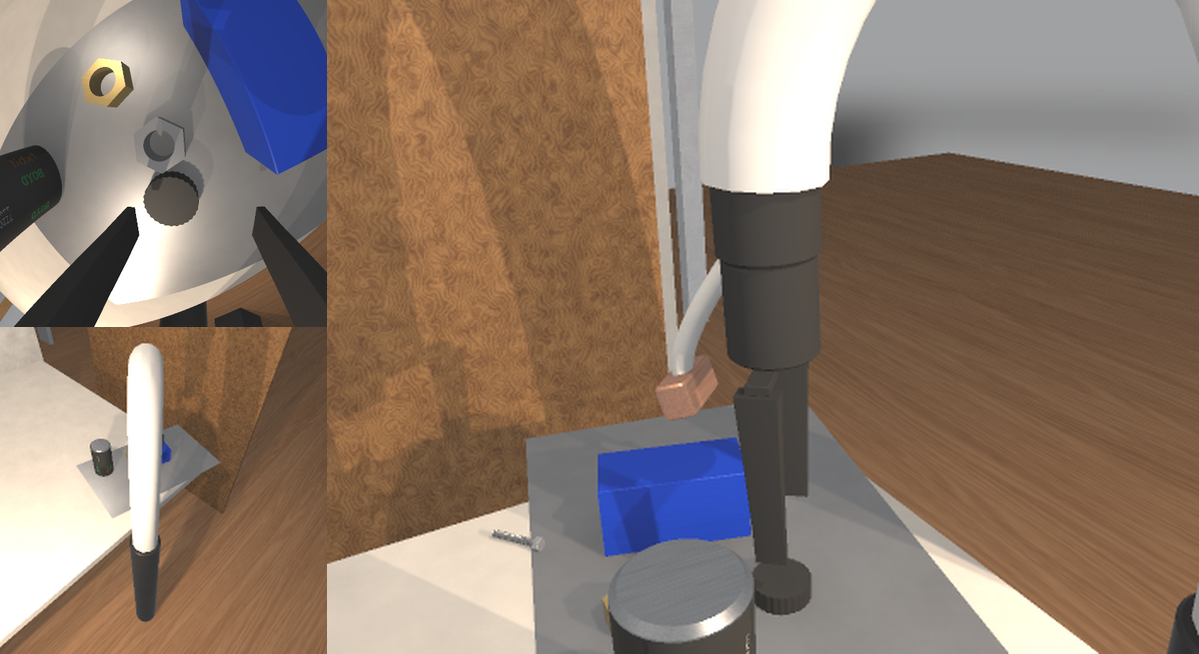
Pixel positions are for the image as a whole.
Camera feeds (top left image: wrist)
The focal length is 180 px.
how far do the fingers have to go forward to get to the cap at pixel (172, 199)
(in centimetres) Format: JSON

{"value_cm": 2.8}

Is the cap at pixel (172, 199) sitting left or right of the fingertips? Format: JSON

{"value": "left"}

